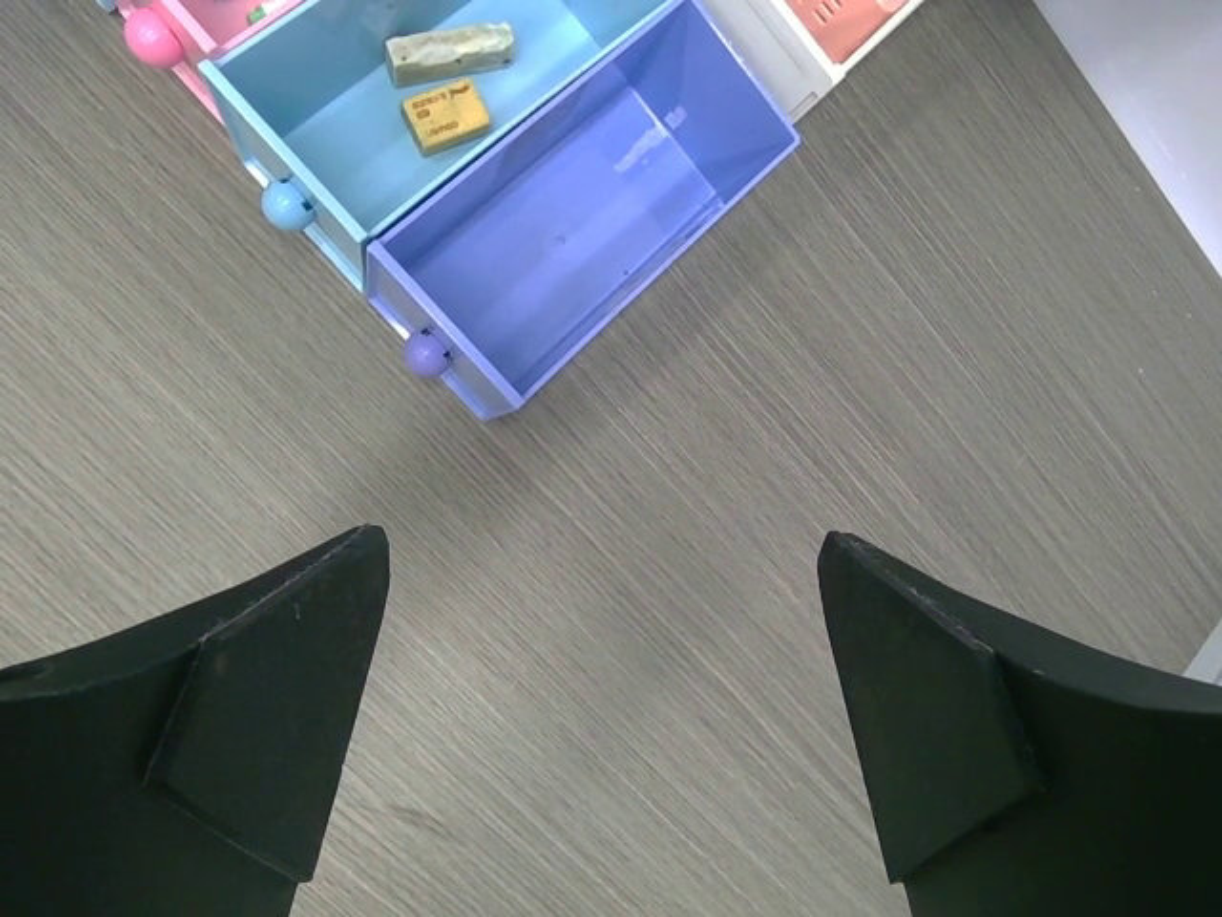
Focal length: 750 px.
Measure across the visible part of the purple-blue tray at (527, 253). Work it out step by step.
Real size ≈ 17.7 cm
Opposite edges: (407, 356), (751, 77)
Apparent size = √((751 − 407)² + (356 − 77)²) = 443 px
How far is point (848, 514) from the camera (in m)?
0.386
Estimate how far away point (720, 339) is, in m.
0.370
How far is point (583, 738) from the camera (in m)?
0.339
